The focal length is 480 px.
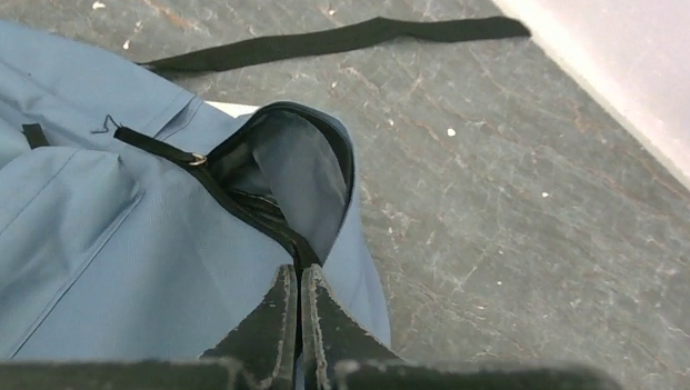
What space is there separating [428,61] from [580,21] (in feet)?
0.52

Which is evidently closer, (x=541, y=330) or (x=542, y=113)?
(x=541, y=330)

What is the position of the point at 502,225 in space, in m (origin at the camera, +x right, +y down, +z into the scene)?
(0.131, 0.026, 0.413)

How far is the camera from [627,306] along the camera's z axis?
0.41 meters

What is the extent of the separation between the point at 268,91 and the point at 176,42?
0.09 metres

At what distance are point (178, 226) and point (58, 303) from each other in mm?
70

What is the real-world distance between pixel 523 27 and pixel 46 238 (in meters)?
0.47

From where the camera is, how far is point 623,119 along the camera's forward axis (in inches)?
19.27

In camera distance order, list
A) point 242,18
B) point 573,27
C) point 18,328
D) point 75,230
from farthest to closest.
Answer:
point 573,27 > point 242,18 > point 75,230 > point 18,328

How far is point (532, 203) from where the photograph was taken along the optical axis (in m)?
0.43

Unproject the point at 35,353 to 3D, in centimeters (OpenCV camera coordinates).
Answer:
(-14.7, 7.5, 21.1)

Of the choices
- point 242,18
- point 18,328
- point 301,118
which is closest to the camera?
point 18,328

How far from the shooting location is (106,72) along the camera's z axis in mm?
291

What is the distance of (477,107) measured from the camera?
1.488ft

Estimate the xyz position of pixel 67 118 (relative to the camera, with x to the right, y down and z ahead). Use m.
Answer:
(-0.163, -0.045, 0.270)

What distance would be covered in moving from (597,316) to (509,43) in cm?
26.6

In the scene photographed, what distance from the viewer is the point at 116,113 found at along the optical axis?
28.1 centimetres

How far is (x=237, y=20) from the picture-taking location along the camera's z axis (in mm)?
429

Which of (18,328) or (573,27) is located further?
(573,27)

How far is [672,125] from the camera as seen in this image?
0.48 m

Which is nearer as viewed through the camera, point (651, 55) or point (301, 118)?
point (301, 118)

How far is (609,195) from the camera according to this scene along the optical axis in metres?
0.45

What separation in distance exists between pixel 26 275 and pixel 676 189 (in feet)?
1.74
